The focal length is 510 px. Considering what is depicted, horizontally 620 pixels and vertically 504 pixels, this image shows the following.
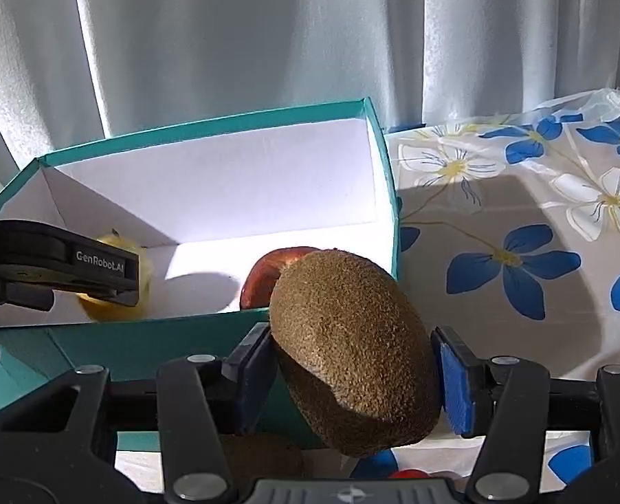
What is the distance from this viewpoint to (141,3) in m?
0.43

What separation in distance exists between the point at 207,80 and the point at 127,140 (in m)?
0.15

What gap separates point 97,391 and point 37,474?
0.03 m

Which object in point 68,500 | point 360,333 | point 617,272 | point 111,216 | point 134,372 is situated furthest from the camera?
point 111,216

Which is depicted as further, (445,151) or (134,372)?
(445,151)

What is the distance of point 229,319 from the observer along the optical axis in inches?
7.95

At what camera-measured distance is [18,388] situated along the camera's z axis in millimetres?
247

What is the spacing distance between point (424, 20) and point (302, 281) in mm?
437

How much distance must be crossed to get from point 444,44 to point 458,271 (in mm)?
263

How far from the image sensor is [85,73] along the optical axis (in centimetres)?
46.9

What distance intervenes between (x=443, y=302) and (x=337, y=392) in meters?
0.23

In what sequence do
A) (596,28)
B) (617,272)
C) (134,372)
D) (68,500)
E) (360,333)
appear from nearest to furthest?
(68,500), (360,333), (134,372), (617,272), (596,28)

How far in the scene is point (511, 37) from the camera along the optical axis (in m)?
0.47

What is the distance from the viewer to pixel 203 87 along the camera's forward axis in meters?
0.50

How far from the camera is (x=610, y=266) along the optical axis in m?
0.32

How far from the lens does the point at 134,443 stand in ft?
0.88

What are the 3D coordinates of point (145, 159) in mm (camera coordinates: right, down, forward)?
(-132, -72, 390)

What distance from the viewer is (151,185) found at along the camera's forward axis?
1.325 feet

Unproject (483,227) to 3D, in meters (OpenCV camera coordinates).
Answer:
(0.136, -0.019, 0.388)

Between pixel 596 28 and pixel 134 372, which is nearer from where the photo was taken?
pixel 134 372

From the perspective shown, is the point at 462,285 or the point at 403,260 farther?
the point at 403,260

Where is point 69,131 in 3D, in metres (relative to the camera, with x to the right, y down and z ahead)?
(-0.262, -0.125, 0.503)

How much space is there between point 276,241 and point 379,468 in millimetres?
218
